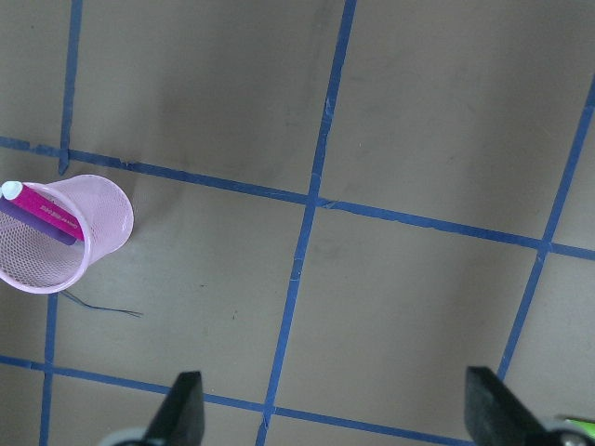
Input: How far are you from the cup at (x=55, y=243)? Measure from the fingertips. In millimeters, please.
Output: 352 mm.
